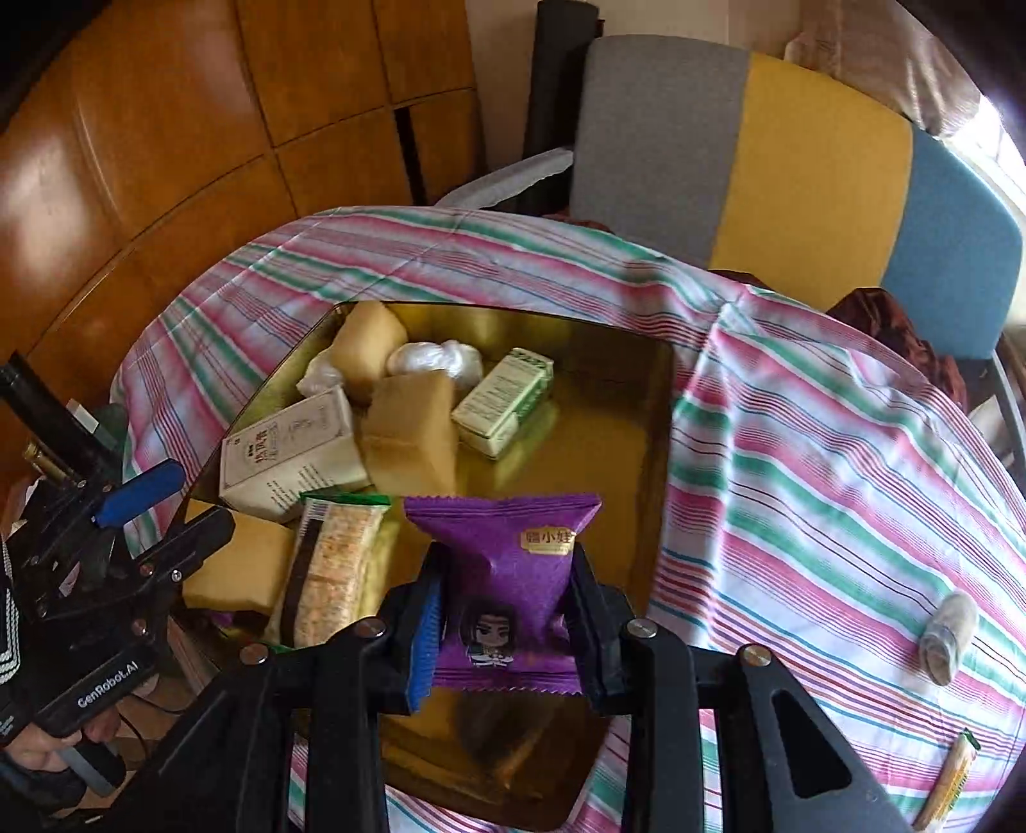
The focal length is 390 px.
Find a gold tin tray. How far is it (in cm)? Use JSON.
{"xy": [615, 384], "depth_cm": 27.5}
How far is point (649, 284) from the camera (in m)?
0.330
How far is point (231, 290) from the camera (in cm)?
47.1
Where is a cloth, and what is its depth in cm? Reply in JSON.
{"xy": [801, 448], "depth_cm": 22.8}
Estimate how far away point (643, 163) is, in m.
0.649
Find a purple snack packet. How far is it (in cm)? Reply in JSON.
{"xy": [506, 577], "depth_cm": 9.4}
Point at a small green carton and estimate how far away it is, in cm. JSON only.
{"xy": [504, 400], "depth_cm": 24.0}
